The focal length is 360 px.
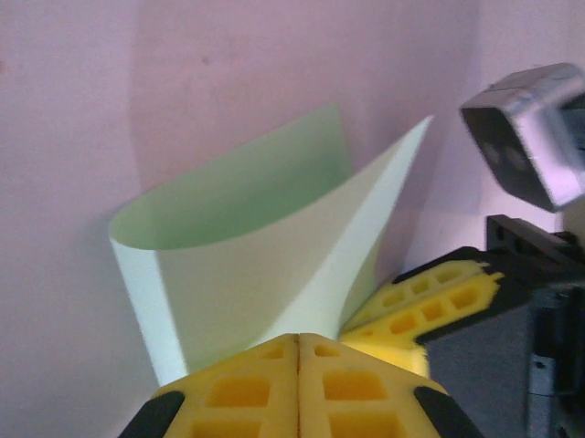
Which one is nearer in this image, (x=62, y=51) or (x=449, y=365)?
(x=62, y=51)

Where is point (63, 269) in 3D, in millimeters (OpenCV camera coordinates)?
(-47, 11, 73)

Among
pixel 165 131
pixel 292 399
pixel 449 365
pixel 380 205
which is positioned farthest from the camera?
pixel 380 205

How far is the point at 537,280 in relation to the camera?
4.79 inches

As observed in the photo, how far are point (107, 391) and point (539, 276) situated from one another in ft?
0.446

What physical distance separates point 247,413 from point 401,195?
0.136 m

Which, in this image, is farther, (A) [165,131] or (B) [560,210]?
(B) [560,210]

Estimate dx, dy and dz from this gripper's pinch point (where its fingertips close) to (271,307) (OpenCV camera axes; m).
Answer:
(-0.008, -0.006, 0.025)

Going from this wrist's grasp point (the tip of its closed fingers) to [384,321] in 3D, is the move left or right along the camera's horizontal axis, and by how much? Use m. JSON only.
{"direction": "right", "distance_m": 0.034}

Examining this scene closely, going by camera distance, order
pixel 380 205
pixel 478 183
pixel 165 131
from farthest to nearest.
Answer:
pixel 478 183
pixel 380 205
pixel 165 131

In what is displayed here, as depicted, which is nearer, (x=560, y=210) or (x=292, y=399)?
(x=292, y=399)

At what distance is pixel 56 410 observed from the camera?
75 millimetres

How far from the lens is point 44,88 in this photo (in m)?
0.067

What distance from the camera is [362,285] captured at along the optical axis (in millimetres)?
156

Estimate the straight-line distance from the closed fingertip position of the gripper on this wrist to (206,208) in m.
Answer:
0.045

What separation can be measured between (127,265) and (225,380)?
35 millimetres

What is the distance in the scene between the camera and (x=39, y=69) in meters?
0.066

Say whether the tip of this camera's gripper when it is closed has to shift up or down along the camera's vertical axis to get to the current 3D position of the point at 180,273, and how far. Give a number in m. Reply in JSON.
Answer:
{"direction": "up", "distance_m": 0.021}

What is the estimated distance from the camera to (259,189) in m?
0.108

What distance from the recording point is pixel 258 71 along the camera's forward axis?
0.103 metres

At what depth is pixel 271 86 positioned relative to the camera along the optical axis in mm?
107

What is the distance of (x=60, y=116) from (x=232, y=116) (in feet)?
0.136

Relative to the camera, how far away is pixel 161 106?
84mm

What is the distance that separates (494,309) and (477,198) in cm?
15.7

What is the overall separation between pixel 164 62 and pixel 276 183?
46 millimetres

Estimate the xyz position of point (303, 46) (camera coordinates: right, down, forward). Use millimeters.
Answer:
(3, -55, 114)

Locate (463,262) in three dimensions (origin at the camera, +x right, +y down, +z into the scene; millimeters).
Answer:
(73, 19, 153)
